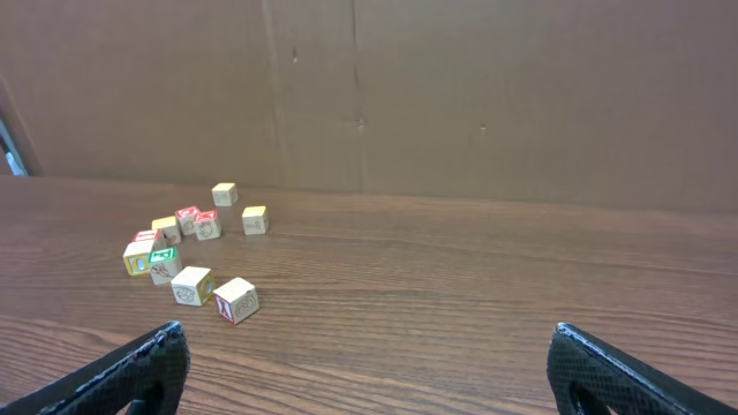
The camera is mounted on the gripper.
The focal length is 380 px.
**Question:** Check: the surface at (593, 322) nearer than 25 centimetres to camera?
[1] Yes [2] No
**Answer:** 2

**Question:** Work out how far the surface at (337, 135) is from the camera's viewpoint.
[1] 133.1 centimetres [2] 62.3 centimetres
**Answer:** 2

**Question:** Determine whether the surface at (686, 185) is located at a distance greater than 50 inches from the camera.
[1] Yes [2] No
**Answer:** 2

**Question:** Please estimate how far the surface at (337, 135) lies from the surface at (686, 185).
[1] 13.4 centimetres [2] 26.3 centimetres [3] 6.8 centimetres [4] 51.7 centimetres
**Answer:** 4

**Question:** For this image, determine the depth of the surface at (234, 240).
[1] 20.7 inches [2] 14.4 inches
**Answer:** 1

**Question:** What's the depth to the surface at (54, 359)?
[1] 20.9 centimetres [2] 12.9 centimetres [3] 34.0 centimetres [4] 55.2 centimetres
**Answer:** 3

